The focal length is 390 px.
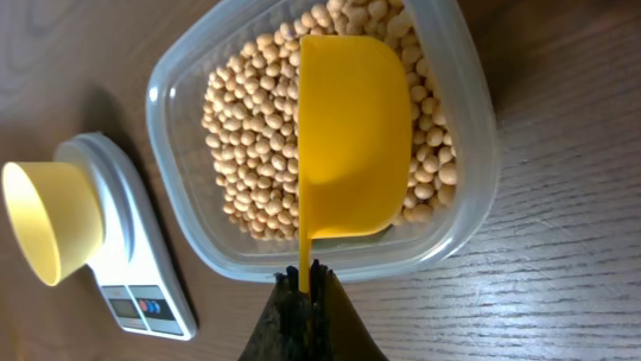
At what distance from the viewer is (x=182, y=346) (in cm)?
39.9

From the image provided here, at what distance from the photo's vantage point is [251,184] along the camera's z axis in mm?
191

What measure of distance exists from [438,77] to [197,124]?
0.141 m

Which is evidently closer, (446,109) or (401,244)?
(446,109)

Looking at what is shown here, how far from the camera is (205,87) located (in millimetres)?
198

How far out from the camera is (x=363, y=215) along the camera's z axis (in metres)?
0.104

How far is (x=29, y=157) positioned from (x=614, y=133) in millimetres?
665

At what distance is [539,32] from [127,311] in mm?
447

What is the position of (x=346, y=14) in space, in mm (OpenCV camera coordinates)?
(10, -63, 145)

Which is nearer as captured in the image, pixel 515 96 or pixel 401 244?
pixel 401 244

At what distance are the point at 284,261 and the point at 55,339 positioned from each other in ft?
2.449

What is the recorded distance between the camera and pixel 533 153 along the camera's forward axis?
16.9 centimetres

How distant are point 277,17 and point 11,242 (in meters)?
0.838

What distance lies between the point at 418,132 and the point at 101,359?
621 mm

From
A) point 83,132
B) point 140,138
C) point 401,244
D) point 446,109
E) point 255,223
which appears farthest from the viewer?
point 83,132

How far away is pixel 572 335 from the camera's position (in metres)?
0.179

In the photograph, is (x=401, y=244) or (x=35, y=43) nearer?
(x=401, y=244)

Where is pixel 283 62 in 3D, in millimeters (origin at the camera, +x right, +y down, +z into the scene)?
(-17, -52, 166)

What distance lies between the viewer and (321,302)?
0.079 metres

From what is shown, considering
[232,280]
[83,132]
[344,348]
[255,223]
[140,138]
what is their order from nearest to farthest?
[344,348], [255,223], [232,280], [140,138], [83,132]

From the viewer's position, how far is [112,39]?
0.333 meters

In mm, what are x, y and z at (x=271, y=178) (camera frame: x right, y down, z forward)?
(-24, -1, 187)

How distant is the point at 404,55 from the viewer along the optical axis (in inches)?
5.30
